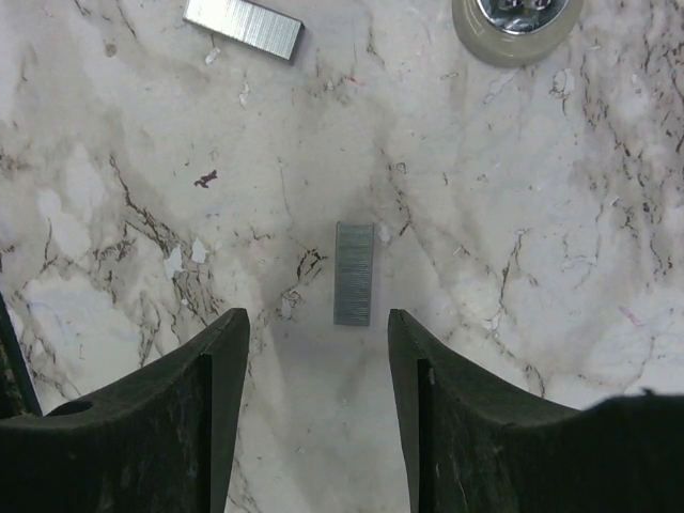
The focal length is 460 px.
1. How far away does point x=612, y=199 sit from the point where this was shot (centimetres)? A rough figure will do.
~15 cm.
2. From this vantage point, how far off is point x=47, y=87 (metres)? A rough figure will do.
~0.16 m.
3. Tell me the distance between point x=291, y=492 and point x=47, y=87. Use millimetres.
~178 mm.
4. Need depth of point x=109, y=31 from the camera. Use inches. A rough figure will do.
~6 in.
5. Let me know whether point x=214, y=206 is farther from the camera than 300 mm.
No.
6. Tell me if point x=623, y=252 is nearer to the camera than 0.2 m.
Yes.
